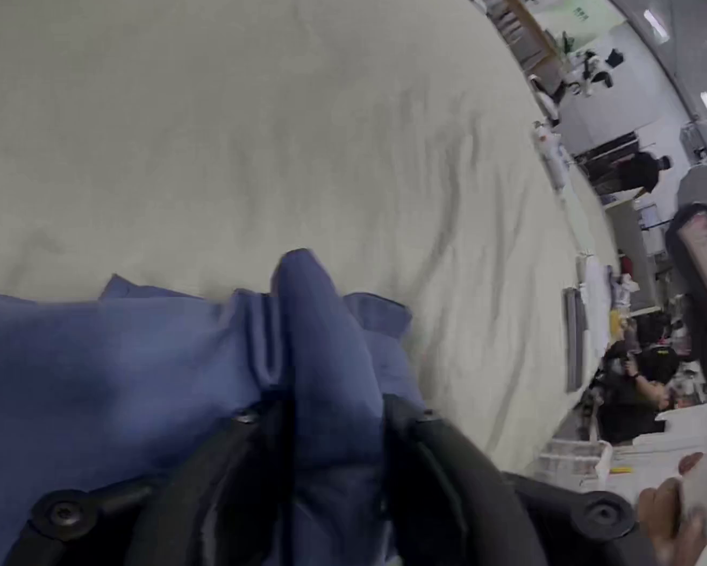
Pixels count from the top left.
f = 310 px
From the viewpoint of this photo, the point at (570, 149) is 357.1 cm away.
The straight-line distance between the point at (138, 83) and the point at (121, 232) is 8.4 cm.
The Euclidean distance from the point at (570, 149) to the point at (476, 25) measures 439.4 cm.
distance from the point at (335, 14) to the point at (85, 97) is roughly 23.8 cm
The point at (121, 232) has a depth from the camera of 10.2 cm.
